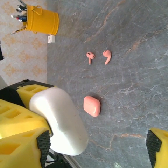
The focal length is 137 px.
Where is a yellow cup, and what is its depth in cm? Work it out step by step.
Position in the image: (42, 21)
Edges: (27, 18), (59, 22)
Apparent span = sqrt((59 - 27)^2 + (22 - 18)^2) = 32 px
Real span: about 11.6 cm
Depth = focal length * real span / apparent span = 137 * 11.6 / 32 = 49.7 cm
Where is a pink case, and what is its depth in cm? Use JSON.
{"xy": [92, 105], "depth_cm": 33.9}
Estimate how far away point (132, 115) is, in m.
0.264
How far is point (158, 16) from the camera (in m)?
0.216
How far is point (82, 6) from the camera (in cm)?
39.5
